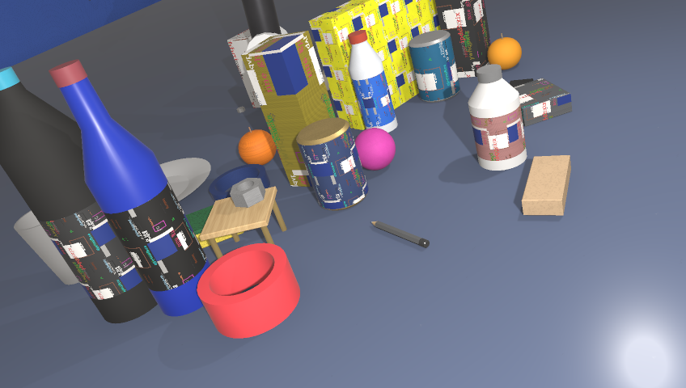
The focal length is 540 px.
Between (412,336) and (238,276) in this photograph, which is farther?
(238,276)

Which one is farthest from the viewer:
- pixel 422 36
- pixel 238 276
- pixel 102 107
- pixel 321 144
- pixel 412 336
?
pixel 422 36

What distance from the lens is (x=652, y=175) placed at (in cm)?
61.3

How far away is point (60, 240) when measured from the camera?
60.2 cm

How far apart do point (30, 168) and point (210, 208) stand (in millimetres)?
273

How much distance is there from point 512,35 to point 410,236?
28.72 inches

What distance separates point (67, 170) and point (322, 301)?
30.5 centimetres

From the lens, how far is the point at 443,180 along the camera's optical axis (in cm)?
73.3

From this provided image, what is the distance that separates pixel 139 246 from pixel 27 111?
7.03 inches

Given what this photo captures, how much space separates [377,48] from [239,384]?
2.057ft

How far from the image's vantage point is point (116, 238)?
622 millimetres

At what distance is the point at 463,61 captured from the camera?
1018mm

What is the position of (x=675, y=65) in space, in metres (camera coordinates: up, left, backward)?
(0.199, -0.513, -0.832)

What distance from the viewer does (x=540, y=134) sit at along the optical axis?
0.77 meters

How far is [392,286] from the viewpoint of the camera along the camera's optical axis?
57.7 cm

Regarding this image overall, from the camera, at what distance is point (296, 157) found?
805mm

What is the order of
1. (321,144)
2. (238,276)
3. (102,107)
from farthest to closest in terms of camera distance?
(321,144)
(238,276)
(102,107)

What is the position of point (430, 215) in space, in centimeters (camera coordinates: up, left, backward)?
(-2.7, -10.9, -67.1)

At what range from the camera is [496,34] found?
120.7cm

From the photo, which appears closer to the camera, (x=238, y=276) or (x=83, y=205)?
(x=83, y=205)

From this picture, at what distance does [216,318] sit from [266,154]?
40.3cm

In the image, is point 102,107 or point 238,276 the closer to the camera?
point 102,107

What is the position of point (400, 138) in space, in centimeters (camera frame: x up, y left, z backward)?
(9.1, -9.5, -88.4)
